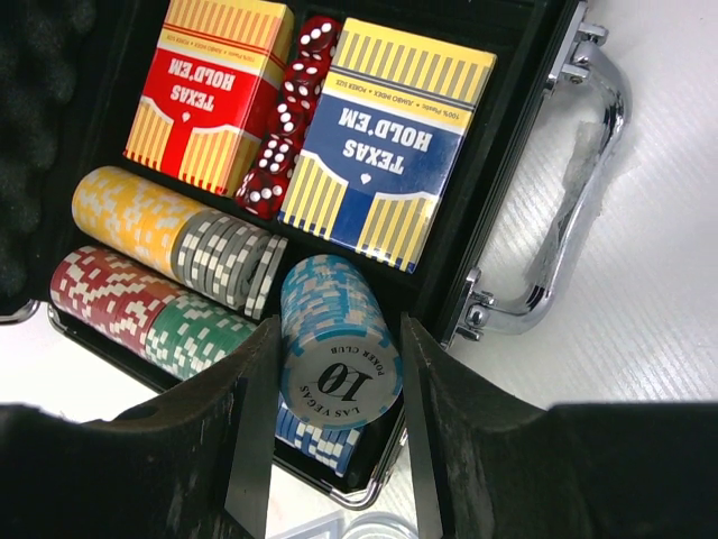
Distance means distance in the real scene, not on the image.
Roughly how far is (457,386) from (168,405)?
0.055 metres

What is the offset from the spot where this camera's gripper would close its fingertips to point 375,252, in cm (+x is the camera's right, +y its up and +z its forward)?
(1.2, 2.8, 3.4)

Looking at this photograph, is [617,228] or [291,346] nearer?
[291,346]

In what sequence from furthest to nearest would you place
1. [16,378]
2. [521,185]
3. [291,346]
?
[16,378]
[521,185]
[291,346]

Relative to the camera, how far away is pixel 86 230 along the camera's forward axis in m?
0.223

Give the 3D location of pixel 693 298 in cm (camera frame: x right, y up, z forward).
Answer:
(13.2, -1.0, 17.3)

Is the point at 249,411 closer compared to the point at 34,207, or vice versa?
the point at 249,411

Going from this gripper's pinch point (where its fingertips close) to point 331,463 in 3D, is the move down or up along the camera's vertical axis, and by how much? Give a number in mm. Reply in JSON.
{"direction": "down", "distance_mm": 57}

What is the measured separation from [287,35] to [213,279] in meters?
0.118

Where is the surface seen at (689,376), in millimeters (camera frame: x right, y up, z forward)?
(131, -42, 174)

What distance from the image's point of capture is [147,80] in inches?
8.66

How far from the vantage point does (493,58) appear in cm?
16.7

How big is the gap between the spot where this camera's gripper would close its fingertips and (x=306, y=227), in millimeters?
61

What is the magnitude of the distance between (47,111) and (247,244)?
0.128m

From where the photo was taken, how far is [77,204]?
0.215m

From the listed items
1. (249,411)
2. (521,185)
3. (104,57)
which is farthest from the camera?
(104,57)

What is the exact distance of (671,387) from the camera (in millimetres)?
176

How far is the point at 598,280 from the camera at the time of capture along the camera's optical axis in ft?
0.605

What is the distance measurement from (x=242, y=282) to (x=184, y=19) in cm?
13.5

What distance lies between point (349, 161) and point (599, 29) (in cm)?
10.3

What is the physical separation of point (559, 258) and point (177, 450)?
0.164 m

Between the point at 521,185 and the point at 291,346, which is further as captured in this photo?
the point at 521,185

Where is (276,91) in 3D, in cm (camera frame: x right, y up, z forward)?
(-4.1, 8.6, 21.0)

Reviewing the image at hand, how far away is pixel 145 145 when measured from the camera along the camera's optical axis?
0.220 meters

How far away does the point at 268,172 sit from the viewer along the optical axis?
0.663 feet

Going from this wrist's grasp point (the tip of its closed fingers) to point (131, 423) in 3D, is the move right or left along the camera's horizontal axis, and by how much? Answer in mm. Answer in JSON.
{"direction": "left", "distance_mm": 29}

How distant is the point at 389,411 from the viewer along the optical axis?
17.5 cm
